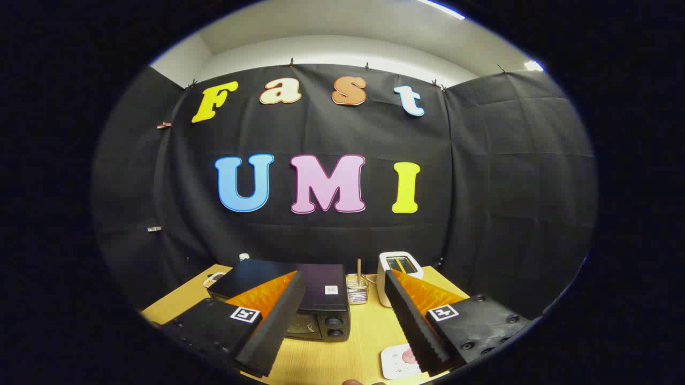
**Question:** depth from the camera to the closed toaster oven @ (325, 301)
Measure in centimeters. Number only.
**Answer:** 30.2

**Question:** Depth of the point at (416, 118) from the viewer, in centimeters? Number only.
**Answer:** 94.7

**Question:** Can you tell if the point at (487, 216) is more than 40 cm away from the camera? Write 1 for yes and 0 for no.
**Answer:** 1

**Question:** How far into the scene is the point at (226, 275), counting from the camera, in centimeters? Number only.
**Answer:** 35.3

